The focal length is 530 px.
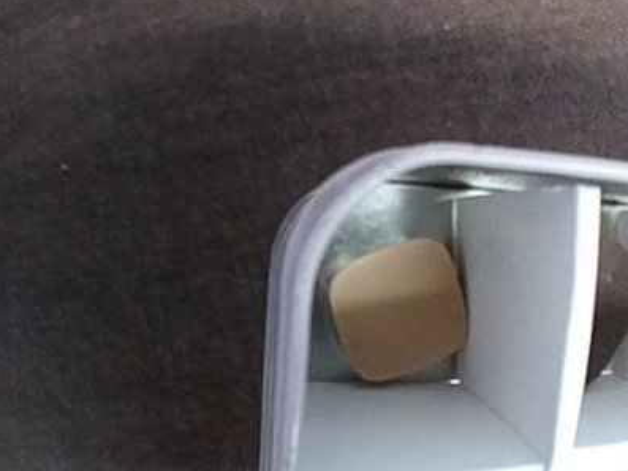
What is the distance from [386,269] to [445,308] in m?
0.016

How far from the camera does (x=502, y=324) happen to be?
0.100 meters

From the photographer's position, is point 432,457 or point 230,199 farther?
point 230,199

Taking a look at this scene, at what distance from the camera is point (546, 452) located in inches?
3.05

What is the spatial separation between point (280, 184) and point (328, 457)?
0.062 metres

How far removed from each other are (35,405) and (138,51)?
0.291 feet

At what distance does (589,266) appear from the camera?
74 mm

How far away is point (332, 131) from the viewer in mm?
120

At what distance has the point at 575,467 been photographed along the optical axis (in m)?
0.078

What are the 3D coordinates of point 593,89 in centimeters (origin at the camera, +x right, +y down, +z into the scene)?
(7.6, -4.0, 12.8)

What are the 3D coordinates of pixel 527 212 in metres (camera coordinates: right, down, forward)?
(0.038, -0.004, 0.091)

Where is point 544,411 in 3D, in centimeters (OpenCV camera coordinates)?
(3.9, 2.9, 8.0)

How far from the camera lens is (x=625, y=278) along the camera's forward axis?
0.130 metres

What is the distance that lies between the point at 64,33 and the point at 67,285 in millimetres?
61

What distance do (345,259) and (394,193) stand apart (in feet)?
0.062

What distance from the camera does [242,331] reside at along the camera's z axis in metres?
0.118

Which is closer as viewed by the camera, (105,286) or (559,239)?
(559,239)

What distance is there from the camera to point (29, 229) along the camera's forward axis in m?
0.112

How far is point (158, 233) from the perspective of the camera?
0.379 feet

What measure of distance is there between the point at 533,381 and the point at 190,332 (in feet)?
0.241

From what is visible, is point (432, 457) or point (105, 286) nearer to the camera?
point (432, 457)
